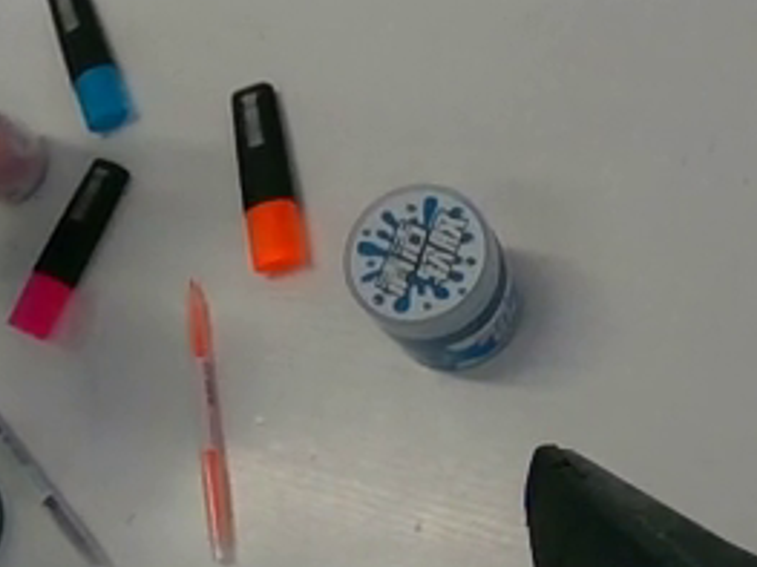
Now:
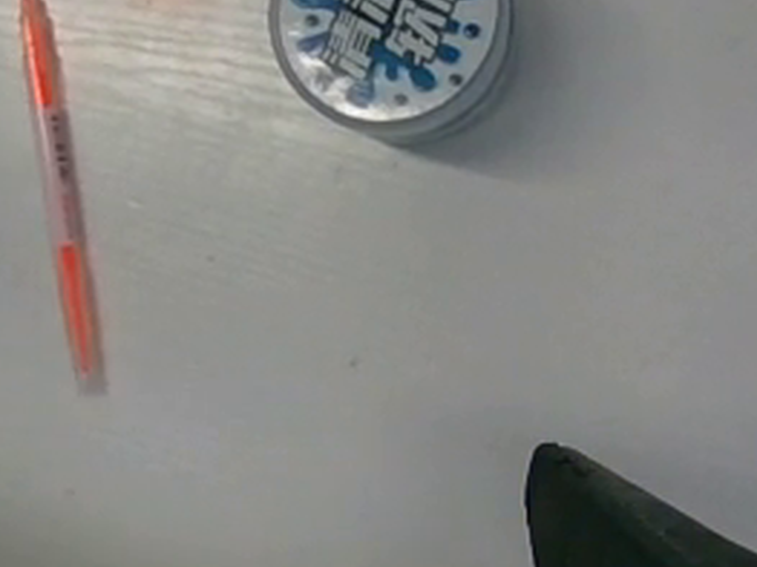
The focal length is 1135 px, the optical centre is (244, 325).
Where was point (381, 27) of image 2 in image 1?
[413, 264]
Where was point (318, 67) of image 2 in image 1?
[375, 292]
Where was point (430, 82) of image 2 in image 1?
[445, 293]
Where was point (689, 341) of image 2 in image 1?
[663, 496]
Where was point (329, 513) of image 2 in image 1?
out of view
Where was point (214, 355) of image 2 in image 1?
[314, 528]
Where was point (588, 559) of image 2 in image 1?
on the gripper
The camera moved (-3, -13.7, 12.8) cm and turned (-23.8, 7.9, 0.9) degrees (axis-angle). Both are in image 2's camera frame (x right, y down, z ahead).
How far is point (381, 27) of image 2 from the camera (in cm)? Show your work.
Same point in image 1: (413, 264)
Lens distortion: small
With the camera's turn undone = (413, 264) rotated by (23.8, -7.9, -0.9) degrees = (258, -249)
Parallax in y = -249 − 27 = -276 px
Pixels from centre = -249 − 325 = -574 px
Depth = (focal length × move down − pixels from centre × move ahead) / parallax = (1135 × (-13.7) − (-574) × 12.8) / (-276) = (-15549.5 − (-7347.2)) / (-276) = -8202.3 / (-276) = 29.7 cm
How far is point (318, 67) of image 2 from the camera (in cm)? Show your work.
Same point in image 1: (375, 292)
Lens distortion: small
With the camera's turn undone = (375, 292) rotated by (23.8, -7.9, -0.9) degrees = (217, -215)
Parallax in y = -215 − 67 = -282 px
Pixels from centre = -215 − 325 = -540 px
Depth = (focal length × move down − pixels from centre × move ahead) / parallax = (1135 × (-13.7) − (-540) × 12.8) / (-282) = (-15549.5 − (-6912)) / (-282) = -8637.5 / (-282) = 30.6 cm
